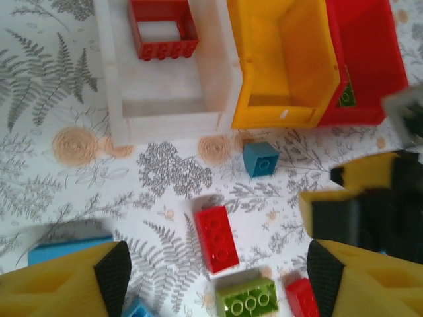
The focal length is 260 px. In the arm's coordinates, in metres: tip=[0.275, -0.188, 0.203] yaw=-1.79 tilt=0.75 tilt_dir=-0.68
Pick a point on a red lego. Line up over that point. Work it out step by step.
Red lego: pixel (217, 238)
Going straight down, the gripper lands at: (147, 227)
Error right in the image ~ 0.067 m
Error up in the image ~ -0.012 m
Image right, in the arm's axes = (cos(yaw), sin(yaw)) = (cos(-1.79), sin(-1.79)) = (-0.217, -0.976)
Image up, in the arm's axes = (-sin(yaw), cos(yaw)) = (0.976, -0.217)
Move = error right * image right + error up * image up = 0.067 * (-0.217, -0.976) + (-0.012) * (0.976, -0.217) = (-0.026, -0.063) m
Target = tip + move = (0.275, -0.188) + (-0.026, -0.063) = (0.249, -0.251) m
Distance to move = sqrt((-0.026)**2 + (-0.063)**2) = 0.068 m
Lined up before moving (within 0.02 m)? 0.068 >= 0.02, so no
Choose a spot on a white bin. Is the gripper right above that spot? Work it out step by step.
White bin: pixel (172, 124)
Going straight down, the gripper lands at: (147, 227)
Error right in the image ~ 0.013 m
Error up in the image ~ 0.098 m
Image right, in the arm's axes = (cos(yaw), sin(yaw)) = (cos(-1.79), sin(-1.79)) = (-0.217, -0.976)
Image up, in the arm's axes = (-sin(yaw), cos(yaw)) = (0.976, -0.217)
Move = error right * image right + error up * image up = 0.013 * (-0.217, -0.976) + 0.098 * (0.976, -0.217) = (0.093, -0.034) m
Target = tip + move = (0.275, -0.188) + (0.093, -0.034) = (0.368, -0.222) m
Distance to move = sqrt(0.093**2 + (-0.034)**2) = 0.099 m
Lined up (within 0.02 m)? 0.099 >= 0.02, so no
